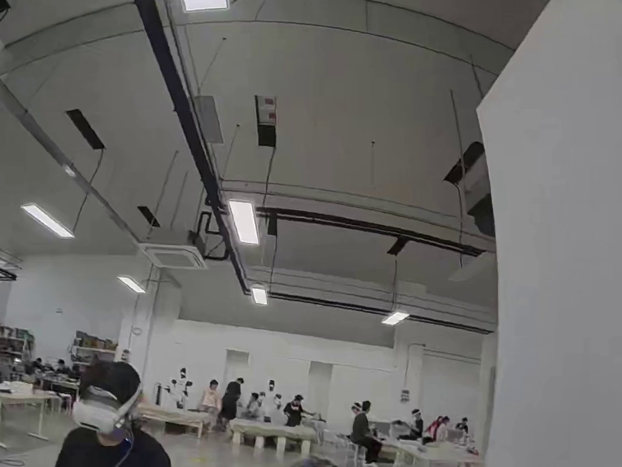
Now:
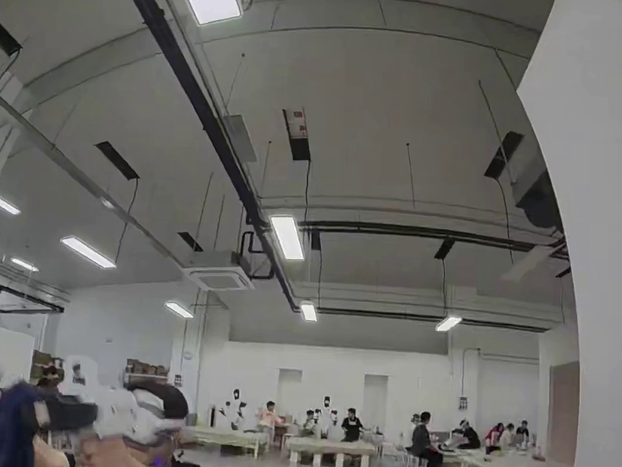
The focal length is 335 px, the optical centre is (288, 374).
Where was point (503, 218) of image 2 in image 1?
[457, 222]
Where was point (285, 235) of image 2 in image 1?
[242, 219]
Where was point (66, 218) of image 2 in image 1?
[28, 184]
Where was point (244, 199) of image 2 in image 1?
[206, 180]
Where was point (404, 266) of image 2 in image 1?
[357, 259]
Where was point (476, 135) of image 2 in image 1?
[441, 142]
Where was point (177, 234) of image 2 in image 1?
[137, 208]
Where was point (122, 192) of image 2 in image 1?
[86, 162]
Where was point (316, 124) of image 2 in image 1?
[286, 114]
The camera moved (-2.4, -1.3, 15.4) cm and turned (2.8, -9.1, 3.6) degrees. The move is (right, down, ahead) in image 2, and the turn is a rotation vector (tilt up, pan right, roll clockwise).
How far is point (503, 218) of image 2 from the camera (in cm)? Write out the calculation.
Match in image 1: (457, 222)
Lens distortion: too large to triangulate
Depth ≈ 527.6 cm
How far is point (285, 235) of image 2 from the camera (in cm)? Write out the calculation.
Match in image 1: (242, 219)
Lens distortion: too large to triangulate
Depth ≈ 407.9 cm
